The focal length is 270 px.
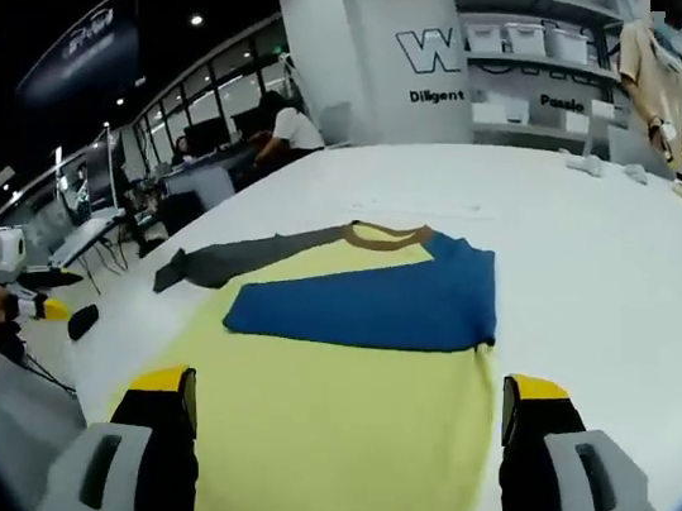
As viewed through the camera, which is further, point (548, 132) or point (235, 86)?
point (235, 86)

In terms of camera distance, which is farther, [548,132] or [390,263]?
[548,132]

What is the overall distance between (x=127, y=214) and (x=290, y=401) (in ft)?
2.327

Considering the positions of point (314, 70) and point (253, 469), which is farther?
point (314, 70)

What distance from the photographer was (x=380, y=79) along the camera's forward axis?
2.187 metres

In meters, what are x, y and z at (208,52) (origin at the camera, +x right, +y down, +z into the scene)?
(-2.074, -3.137, 2.861)

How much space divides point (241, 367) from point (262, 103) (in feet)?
7.567

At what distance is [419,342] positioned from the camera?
0.741 ft

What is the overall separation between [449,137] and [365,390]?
102.14 inches

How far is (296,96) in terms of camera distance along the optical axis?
2.237 m

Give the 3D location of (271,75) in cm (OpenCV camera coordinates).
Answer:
(-97.0, -248.5, 299.1)

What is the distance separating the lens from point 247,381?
22.5 cm

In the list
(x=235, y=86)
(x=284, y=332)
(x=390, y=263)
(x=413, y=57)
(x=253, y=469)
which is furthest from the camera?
(x=235, y=86)

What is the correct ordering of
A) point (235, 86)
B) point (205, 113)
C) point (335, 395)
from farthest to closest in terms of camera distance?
point (205, 113)
point (235, 86)
point (335, 395)

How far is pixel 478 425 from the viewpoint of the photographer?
0.148m

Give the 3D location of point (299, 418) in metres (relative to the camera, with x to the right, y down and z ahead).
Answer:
(-0.034, 0.132, 0.187)

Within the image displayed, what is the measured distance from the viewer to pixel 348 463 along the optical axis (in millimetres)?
148

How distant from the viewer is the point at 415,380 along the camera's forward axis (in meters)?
0.197

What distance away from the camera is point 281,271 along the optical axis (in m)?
0.367

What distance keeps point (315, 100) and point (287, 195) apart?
2.092m

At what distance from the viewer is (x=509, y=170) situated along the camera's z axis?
22.28 inches

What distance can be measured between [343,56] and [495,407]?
265.6 centimetres

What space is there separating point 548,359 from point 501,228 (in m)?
0.238
